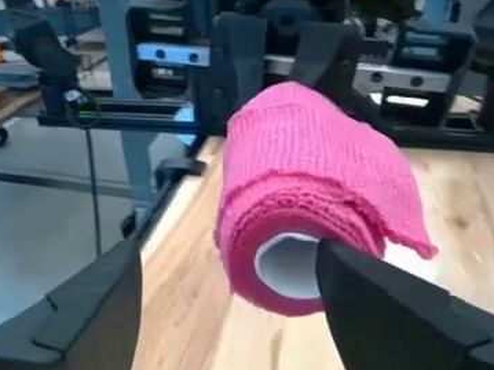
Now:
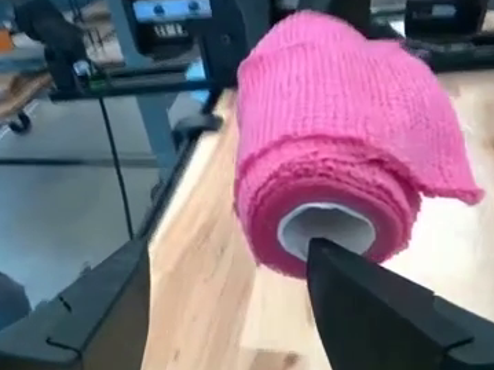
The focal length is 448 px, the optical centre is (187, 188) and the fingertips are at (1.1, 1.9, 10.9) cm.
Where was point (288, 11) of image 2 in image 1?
[279, 78]
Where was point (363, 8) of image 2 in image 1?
[346, 87]
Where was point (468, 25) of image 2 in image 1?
[434, 116]
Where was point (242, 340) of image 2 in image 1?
out of view
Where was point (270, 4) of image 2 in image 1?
[264, 69]
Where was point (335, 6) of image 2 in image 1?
[321, 82]
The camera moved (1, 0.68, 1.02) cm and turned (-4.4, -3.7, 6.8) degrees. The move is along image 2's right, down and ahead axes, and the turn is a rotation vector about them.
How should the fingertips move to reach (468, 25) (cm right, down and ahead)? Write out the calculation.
Same point in image 1: (434, 116)
Lens distortion: too large to triangulate
Depth ≈ 22.0 cm
Right of the camera ≈ 14.0 cm
Down from the camera ≈ -8.1 cm
From the fingertips = (right, down, depth) - fingertips = (14.0, -8.1, 22.0) - (1.1, 1.9, 10.9) = (12.9, -10.0, 11.1) cm
If I closed now, would that point be between the fingertips? no
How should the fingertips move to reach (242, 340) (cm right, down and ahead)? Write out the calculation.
Same point in image 1: out of view, so can't triangulate
Depth ≈ 29.4 cm
Right of the camera = (x - centre x) · depth / focal length = (242 - 187) · 29.4 / 448 = 3.6 cm
Down from the camera = (y - centre y) · depth / focal length = (340 - 188) · 29.4 / 448 = 10.0 cm
From the fingertips = (right, down, depth) - fingertips = (3.6, 10.0, 29.4) - (1.1, 1.9, 10.9) = (2.5, 8.1, 18.5) cm
If I closed now, would that point be between the fingertips? no
